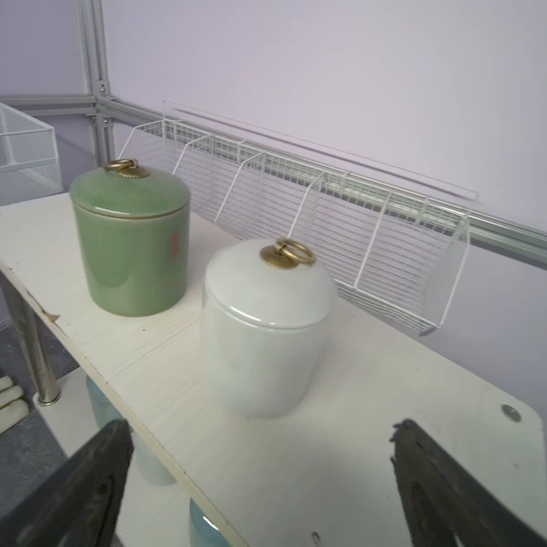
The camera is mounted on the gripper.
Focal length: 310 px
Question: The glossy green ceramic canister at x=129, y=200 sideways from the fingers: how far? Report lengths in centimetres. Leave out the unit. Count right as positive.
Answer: -8.4

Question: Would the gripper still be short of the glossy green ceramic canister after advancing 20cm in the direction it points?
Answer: No.

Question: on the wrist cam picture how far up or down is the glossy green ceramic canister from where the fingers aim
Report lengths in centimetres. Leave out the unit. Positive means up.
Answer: 3.5

